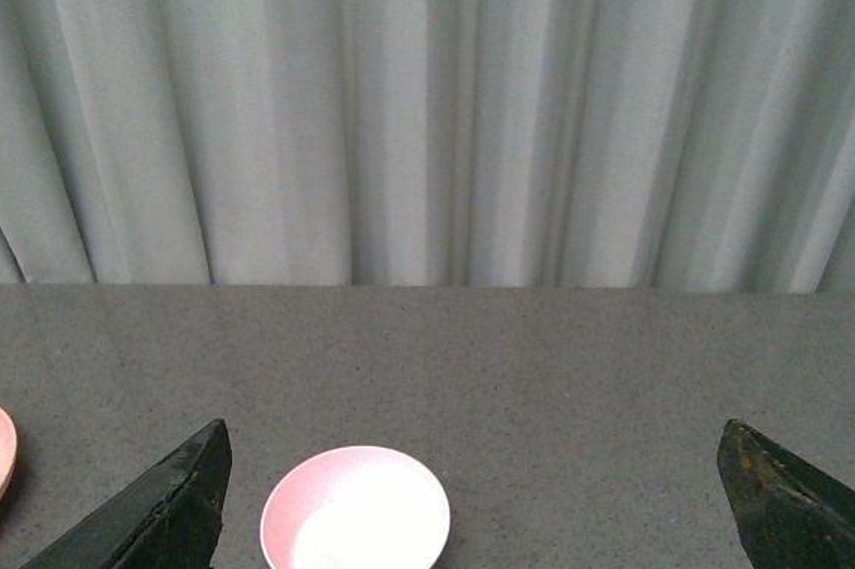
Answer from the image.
fingertips to the bowl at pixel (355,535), forward component along the gripper's pointing direction only? Report lengths in centimetres. Leave out the unit.
Answer: 20.9
Which side of the fingers is the bowl on, and how far over? Report lengths in centimetres.
Answer: 5.0 left
Tell me the up/down offset of the bowl relative to the end effector's line of sight in the wrist image. Report lengths in centimetres.
Answer: 29.0 down
